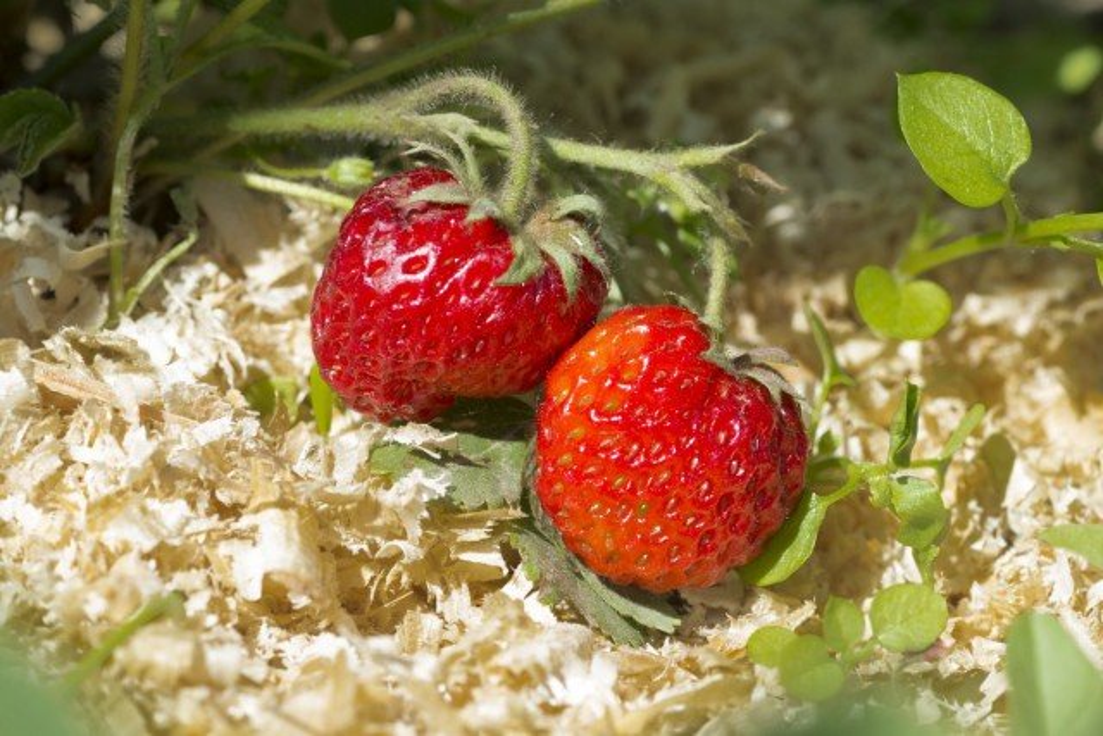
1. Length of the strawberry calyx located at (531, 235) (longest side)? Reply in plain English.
I make the strawberry calyx located at (531, 235) about 21mm.
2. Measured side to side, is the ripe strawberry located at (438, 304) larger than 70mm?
No
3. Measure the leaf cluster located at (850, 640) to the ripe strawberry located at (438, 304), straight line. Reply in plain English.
Just about 54mm.
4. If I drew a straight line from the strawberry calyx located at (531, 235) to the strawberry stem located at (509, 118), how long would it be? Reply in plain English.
My estimate is 13mm.
